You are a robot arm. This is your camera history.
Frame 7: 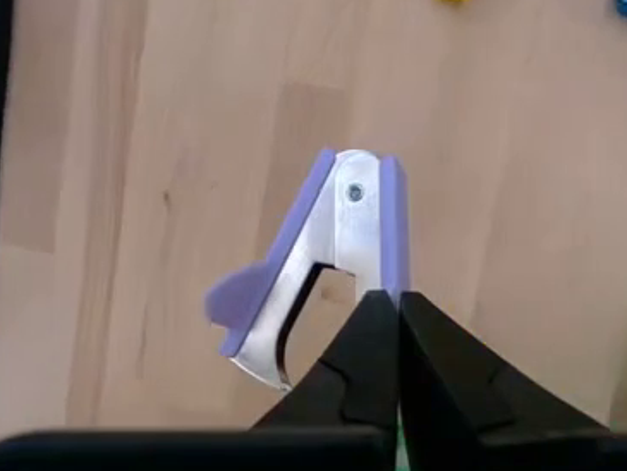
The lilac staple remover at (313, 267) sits 12 centimeters from the camera.
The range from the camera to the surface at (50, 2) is 37 centimeters.
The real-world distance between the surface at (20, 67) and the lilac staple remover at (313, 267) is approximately 34 centimeters.
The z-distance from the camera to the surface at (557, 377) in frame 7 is 33 centimeters.
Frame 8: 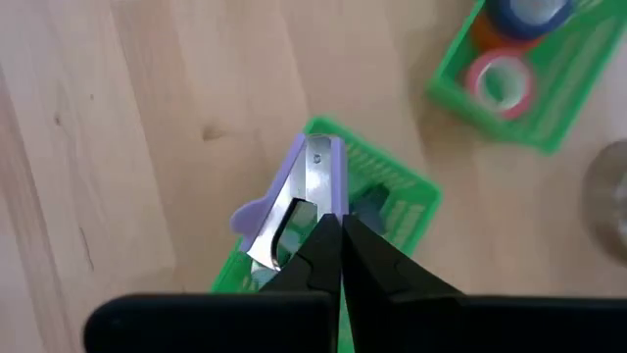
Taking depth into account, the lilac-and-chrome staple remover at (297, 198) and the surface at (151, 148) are 20 centimeters apart.
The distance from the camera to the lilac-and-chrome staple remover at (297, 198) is 12 centimeters.
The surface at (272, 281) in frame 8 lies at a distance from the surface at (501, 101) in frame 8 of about 29 centimeters.
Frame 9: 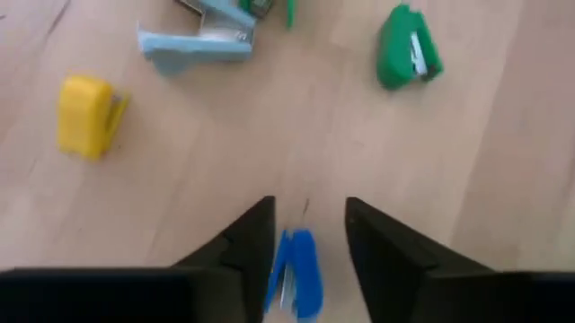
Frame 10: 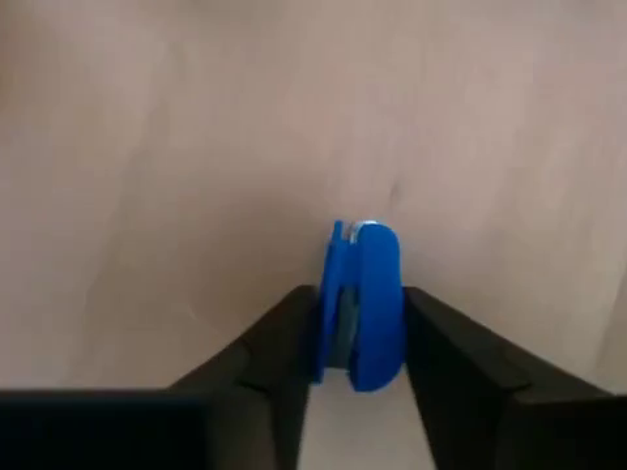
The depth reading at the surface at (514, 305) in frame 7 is 33 centimeters.
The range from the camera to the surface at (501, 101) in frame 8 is 27 centimeters.
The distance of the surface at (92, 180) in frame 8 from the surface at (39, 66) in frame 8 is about 10 centimeters.
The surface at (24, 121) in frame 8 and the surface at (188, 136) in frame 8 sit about 13 centimeters from each other.
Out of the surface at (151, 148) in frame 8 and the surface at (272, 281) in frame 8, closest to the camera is the surface at (272, 281) in frame 8.
